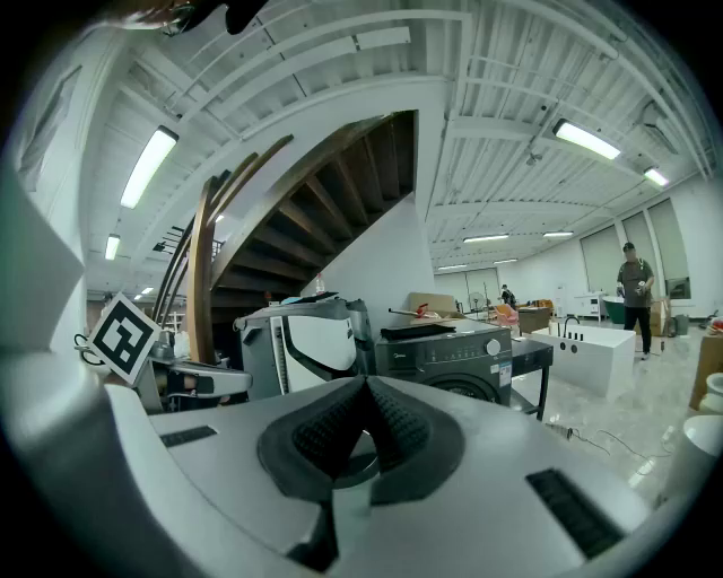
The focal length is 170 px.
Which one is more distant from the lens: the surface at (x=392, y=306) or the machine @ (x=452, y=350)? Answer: The surface at (x=392, y=306)
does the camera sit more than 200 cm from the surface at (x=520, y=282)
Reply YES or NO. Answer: YES
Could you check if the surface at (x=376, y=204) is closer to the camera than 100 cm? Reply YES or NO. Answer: NO
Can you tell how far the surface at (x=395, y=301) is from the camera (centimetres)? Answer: 234 cm
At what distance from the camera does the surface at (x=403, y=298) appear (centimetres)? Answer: 234 cm
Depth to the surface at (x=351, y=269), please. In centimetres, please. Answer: 246 cm
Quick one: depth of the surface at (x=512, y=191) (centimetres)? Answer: 240 cm
